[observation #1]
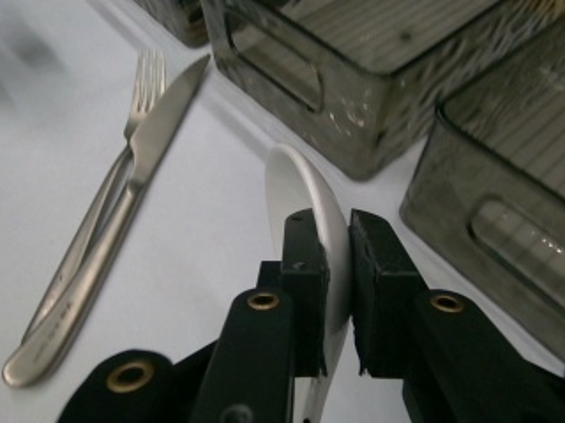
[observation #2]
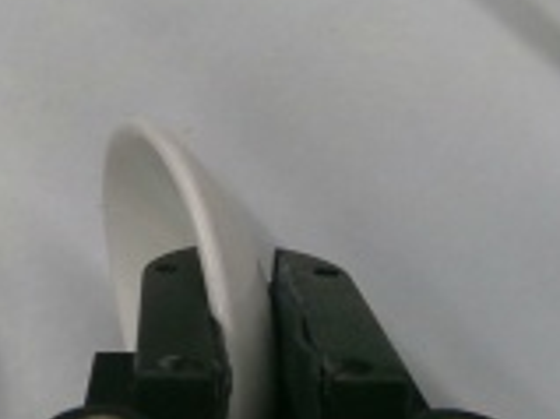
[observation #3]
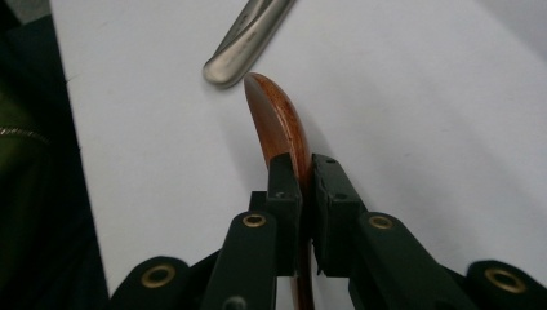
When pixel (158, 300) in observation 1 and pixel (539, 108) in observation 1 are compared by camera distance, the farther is pixel (539, 108) in observation 1.
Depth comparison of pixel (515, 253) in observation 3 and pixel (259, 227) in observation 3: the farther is pixel (515, 253) in observation 3.
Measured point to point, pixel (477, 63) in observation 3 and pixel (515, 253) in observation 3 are 4 inches apart.
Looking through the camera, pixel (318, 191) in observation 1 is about 4 inches away.
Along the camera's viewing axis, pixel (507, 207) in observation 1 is 5 inches out.
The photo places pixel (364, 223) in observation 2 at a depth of 6 inches.
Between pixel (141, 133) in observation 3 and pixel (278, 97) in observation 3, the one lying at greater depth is pixel (141, 133) in observation 3.
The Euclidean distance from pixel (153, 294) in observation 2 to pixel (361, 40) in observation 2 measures 4 inches.
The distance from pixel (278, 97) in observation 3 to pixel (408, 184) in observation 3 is 3 inches.
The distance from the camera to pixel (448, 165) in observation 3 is 5 inches.
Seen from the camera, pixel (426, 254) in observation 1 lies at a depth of 8 inches.
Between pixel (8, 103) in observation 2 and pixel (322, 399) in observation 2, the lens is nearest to pixel (322, 399) in observation 2.
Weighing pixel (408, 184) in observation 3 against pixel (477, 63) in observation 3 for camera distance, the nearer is pixel (408, 184) in observation 3.
